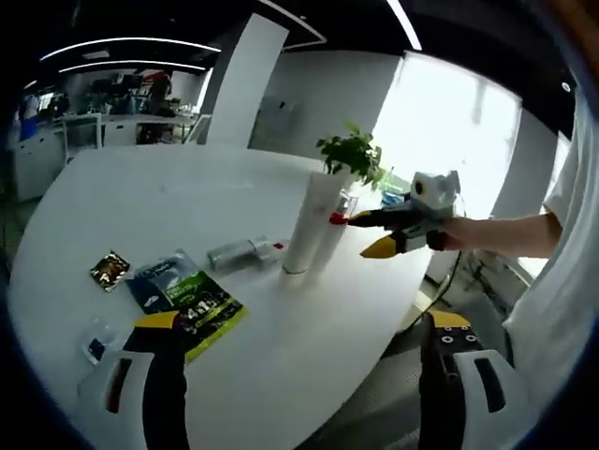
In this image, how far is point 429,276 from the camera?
2.05m

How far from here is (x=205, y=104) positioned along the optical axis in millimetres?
2306

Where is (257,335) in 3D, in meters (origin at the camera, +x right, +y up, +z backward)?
(-0.058, -0.140, -0.219)

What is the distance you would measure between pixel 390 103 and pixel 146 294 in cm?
287.0

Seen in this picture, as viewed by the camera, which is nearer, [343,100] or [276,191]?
[276,191]

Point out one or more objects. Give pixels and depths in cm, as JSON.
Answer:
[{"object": "small bottle", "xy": [245, 254], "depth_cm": 31.4}]

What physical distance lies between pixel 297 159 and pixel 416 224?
1.23m

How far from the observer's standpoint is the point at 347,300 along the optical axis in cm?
32.7

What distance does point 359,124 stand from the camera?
2364 millimetres

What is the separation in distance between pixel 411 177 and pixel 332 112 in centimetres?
145.3

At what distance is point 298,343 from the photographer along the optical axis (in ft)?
0.74

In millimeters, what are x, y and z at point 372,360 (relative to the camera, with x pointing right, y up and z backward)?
(101, -197, -225)

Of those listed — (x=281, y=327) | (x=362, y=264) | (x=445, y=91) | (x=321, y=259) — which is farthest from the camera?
(x=445, y=91)

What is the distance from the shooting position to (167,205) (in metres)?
0.38

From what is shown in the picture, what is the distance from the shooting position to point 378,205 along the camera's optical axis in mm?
1018

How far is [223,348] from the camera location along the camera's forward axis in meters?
0.18

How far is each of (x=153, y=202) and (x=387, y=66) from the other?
3029 mm

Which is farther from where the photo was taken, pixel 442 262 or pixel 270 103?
pixel 270 103
